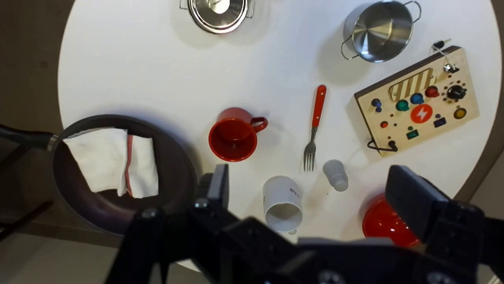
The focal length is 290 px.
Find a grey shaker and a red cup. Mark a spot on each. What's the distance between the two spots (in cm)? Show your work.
Grey shaker: pixel (335, 174), depth ≈ 61.7 cm
Red cup: pixel (232, 137), depth ≈ 62.2 cm
Gap in the image plane ≈ 23.3 cm
Depth gap = 62.2 - 61.7 = 0.5 cm
Straight-line distance = √(gap in the image plane² + depth gap²) = √(23.3² + 0.5²) = 23.3 cm
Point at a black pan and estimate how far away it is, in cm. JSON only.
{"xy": [173, 174], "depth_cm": 66.6}
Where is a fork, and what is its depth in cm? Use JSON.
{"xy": [315, 118], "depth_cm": 59.2}
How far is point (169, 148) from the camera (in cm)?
63.4
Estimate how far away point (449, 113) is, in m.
0.566
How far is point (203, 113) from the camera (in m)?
0.601
